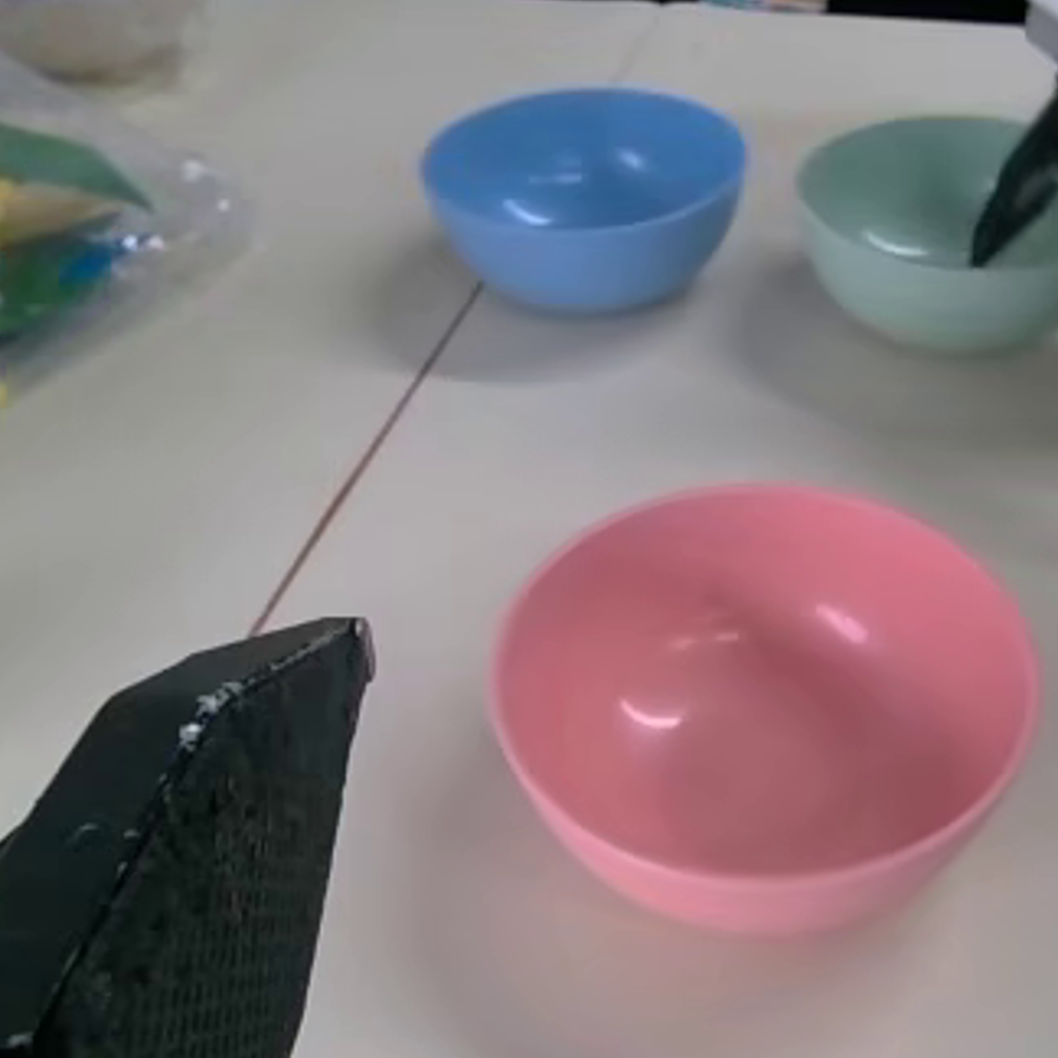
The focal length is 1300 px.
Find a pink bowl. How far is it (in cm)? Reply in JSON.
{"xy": [769, 693], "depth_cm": 33.9}
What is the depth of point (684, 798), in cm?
31.6
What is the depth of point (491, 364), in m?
0.470
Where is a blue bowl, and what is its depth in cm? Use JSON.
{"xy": [625, 171], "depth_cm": 51.9}
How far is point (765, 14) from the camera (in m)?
0.774
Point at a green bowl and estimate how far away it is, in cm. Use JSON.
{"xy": [893, 197], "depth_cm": 50.3}
